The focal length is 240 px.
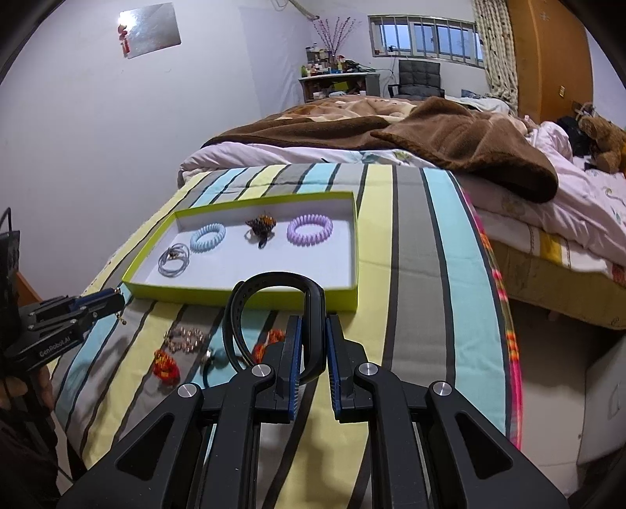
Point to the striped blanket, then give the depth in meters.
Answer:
(423,274), 0.218 meters

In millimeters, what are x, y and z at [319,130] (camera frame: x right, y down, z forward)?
(27, -439, 716)

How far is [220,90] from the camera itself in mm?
1305

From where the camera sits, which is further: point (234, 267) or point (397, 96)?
point (397, 96)

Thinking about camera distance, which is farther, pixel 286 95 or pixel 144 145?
pixel 286 95

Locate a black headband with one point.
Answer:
[270, 282]

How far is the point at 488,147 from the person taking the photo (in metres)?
0.362

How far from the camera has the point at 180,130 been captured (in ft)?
3.874

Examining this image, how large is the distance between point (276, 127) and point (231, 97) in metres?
1.117

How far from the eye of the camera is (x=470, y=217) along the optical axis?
0.256 metres

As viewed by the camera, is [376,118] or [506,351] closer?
[506,351]

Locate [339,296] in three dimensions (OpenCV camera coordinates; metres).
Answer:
(0.022, 0.026, 0.188)

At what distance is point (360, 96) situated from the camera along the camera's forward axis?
4.718 ft

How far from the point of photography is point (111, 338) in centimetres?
20.9

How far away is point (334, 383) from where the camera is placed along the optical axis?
71mm

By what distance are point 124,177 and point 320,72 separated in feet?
7.077

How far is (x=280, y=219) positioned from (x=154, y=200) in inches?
51.29

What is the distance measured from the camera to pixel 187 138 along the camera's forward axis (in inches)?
49.18

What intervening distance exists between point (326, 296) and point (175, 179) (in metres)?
1.500
